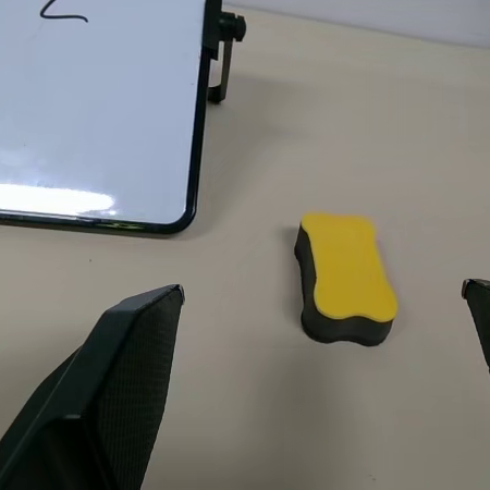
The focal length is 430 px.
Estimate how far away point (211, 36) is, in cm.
22.1
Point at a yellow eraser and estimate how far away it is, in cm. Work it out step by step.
Position in the image: (351, 305)
Endpoints: (301, 283), (385, 275)
Apparent span = sqrt((385 - 301)^2 + (283 - 275)^2) = 84 px
Actual span ≈ 3.7 cm
Depth = focal length * actual span / apparent span = 430 * 3.7 / 84 = 18.9 cm
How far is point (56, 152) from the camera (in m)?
0.20
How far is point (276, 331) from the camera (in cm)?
18.1
